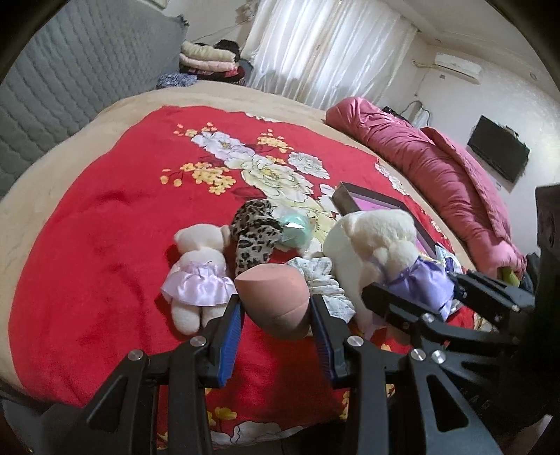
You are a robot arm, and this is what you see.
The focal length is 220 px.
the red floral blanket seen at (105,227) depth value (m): 0.185
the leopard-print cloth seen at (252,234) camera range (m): 0.188
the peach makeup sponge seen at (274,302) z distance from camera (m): 0.105
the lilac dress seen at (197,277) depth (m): 0.163
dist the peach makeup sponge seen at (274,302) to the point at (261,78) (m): 2.926
